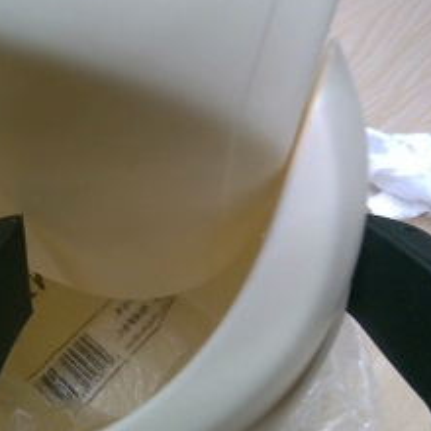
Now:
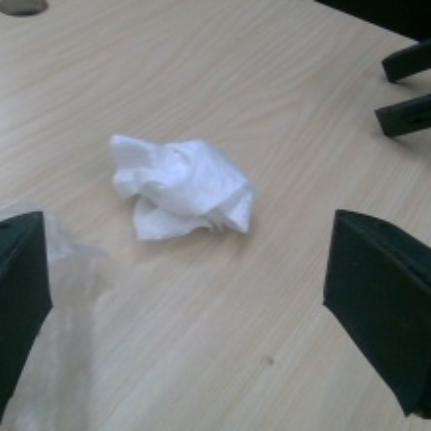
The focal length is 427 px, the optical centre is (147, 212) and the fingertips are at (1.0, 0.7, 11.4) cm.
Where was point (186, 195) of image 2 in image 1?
[425, 183]
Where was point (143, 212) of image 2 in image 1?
[372, 194]
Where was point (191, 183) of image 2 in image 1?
out of view
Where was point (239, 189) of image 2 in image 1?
out of view
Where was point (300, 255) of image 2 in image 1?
out of view
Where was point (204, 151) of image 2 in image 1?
out of view
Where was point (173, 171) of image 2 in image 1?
[407, 160]
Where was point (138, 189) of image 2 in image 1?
[373, 173]
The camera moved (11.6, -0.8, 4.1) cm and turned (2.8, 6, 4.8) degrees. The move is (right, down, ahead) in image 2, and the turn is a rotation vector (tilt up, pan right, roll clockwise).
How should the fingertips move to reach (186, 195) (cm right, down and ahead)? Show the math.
Same point in image 1: (425, 183)
Lens distortion: small
With the camera's turn undone = (425, 183) rotated by (-2.8, -6, -4.8) degrees = (362, 185)
Shift in x = 362 − 186 = 176 px
Pixels from centre = 362 − 147 = 215 px
Depth = (focal length × move right − pixels from centre × move ahead) / shift = (427 × 11.6 − 215 × 4.1) / 176 = (4953.2 − 881.5) / 176 = 4071.7 / 176 = 23.1 cm
Right of the camera = (x − centre x) × depth / focal length = (186 − 147) × 23.1 / 427 = 2.1 cm
Down from the camera = (y − centre y) × depth / focal length = (195 − 212) × 23.1 / 427 = -0.9 cm
Offset = (right, down, depth) − fingertips = (2.1, -0.9, 23.1) − (1.0, 0.7, 11.4) = (1.1, -1.6, 11.7) cm
Between the fingers? no
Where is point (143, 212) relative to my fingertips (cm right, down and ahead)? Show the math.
Same point in image 1: (372, 194)
Lens distortion: small
With the camera's turn undone = (372, 194) rotated by (-2.8, -6, -4.8) degrees = (316, 199)
Shift in x = 316 − 143 = 173 px
Pixels from centre = 316 − 147 = 169 px
Depth = (focal length × move right − pixels from centre × move ahead) / shift = (427 × 11.6 − 169 × 4.1) / 173 = (4953.2 − 692.9) / 173 = 4260.3 / 173 = 24.6 cm
Right of the camera = (x − centre x) × depth / focal length = (143 − 147) × 24.6 / 427 = -0.2 cm
Down from the camera = (y − centre y) × depth / focal length = (212 − 212) × 24.6 / 427 = 0.0 cm
Offset = (right, down, depth) − fingertips = (-0.2, 0.0, 24.6) − (1.0, 0.7, 11.4) = (-1.2, -0.7, 13.2) cm
Between the fingers? no
